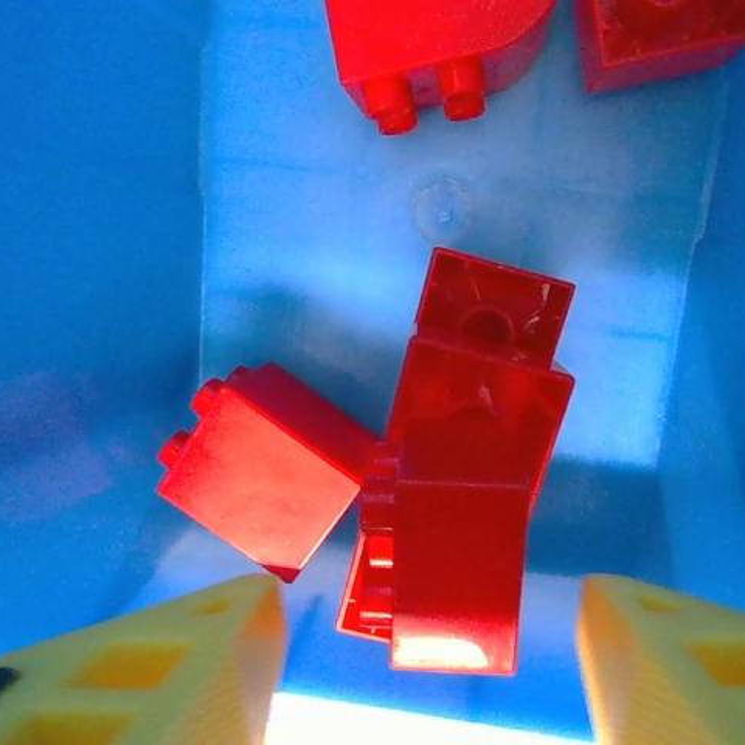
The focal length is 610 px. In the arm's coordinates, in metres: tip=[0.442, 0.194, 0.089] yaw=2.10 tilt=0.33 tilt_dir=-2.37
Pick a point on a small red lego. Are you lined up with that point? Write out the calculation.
Small red lego: pixel (638, 42)
Spot straight below the gripper: (431, 599)
Gap right in the picture ≈ 0.040 m
Gap up in the picture ≈ 0.098 m
Picture right, in the arm's axes = (cos(yaw), sin(yaw)) = (cos(2.10), sin(2.10)) = (-0.505, 0.863)
Picture up, in the arm's axes = (-sin(yaw), cos(yaw)) = (-0.863, -0.505)
Move = gap right × picture right + gap up × picture up = 0.040 × (-0.505, 0.863) + 0.098 × (-0.863, -0.505) = (-0.105, -0.015) m
Target = tip + move = (0.442, 0.194) + (-0.105, -0.015) = (0.337, 0.179) m
Distance to move = √((-0.105)² + (-0.015)²) = 0.106 m
Lined up (within 0.02 m)? 0.106 ≥ 0.02, so no
